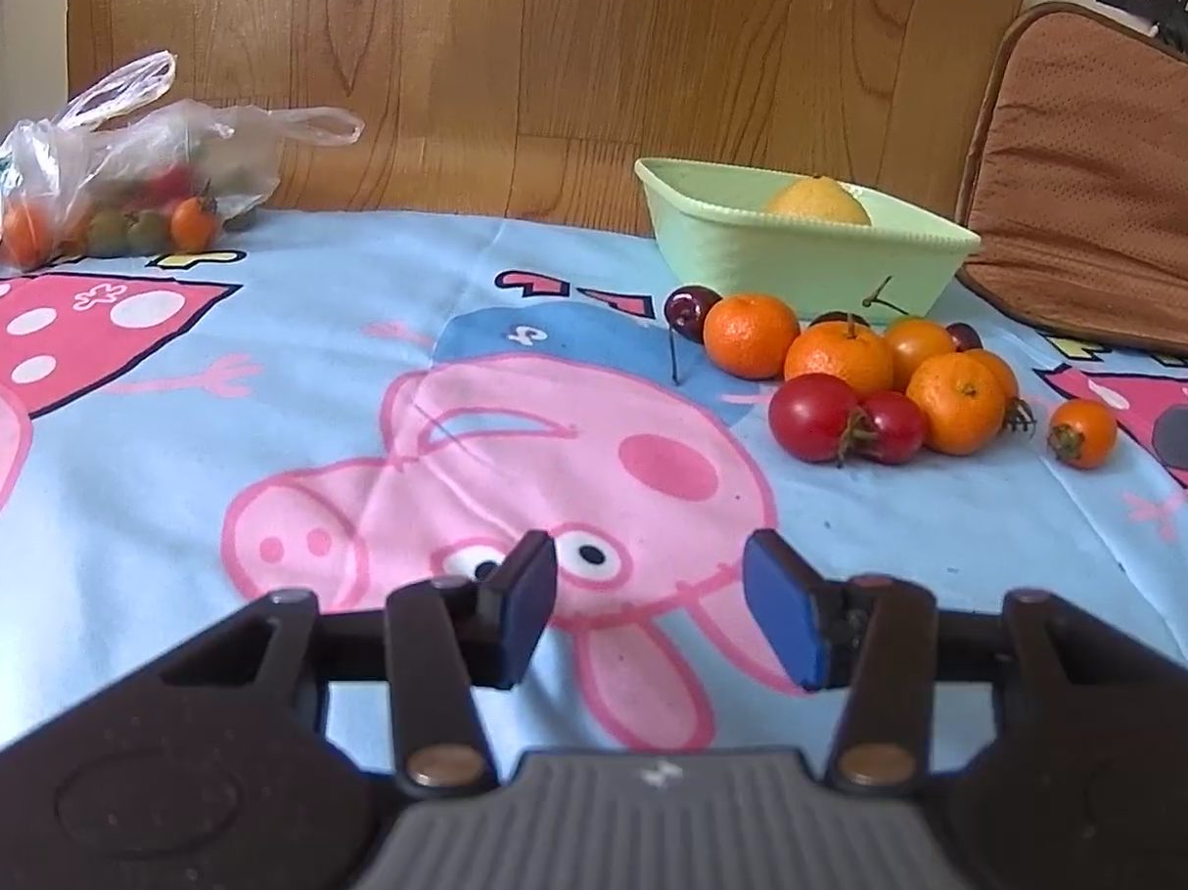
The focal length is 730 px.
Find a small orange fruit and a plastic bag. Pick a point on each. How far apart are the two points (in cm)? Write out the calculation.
Small orange fruit: pixel (749, 330), depth ≈ 27.9 cm
Plastic bag: pixel (156, 184), depth ≈ 33.8 cm
Offset in the image plane ≈ 34.0 cm
Depth offset = 33.8 - 27.9 = 5.9 cm
Distance = √(offset in the image plane² + depth offset²) = √(34.0² + 5.9²) = 34.5 cm
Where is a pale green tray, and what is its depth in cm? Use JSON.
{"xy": [710, 233], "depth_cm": 31.8}
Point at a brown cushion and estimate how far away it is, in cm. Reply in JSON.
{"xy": [1123, 180], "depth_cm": 48.9}
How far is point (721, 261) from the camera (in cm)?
32.7
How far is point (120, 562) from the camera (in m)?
0.149
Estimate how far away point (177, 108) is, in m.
0.343
